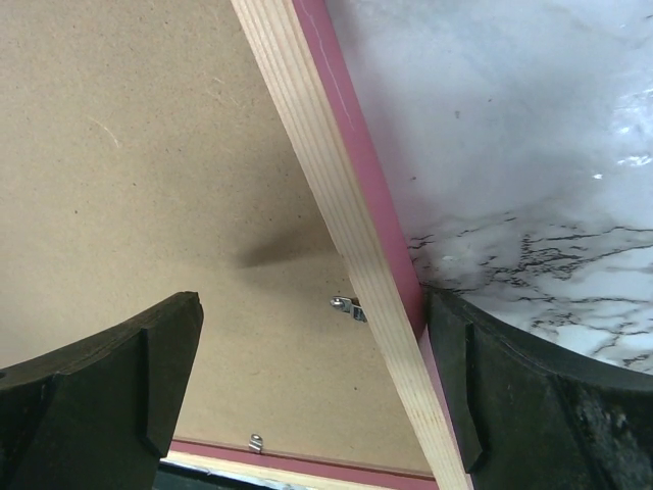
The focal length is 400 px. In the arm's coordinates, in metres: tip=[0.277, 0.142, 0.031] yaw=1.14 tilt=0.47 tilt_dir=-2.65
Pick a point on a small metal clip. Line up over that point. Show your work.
Small metal clip: at (348, 305)
Where the gripper would land: (330, 272)
Error right in the picture ≈ 0.008 m
Error up in the picture ≈ -0.015 m
Picture right, in the arm's axes = (cos(yaw), sin(yaw)) = (cos(1.14), sin(1.14)) = (0.418, 0.909)
Picture up, in the arm's axes = (-sin(yaw), cos(yaw)) = (-0.909, 0.418)
Move = error right * picture right + error up * picture up = 0.008 * (0.418, 0.909) + (-0.015) * (-0.909, 0.418) = (0.017, 0.001) m
New position = tip + move = (0.277, 0.142) + (0.017, 0.001) = (0.294, 0.143) m
Distance to move = sqrt(0.017^2 + 0.001^2) = 0.017 m
Lined up before the move (within 0.02 m)? 0.017 < 0.02, so yes
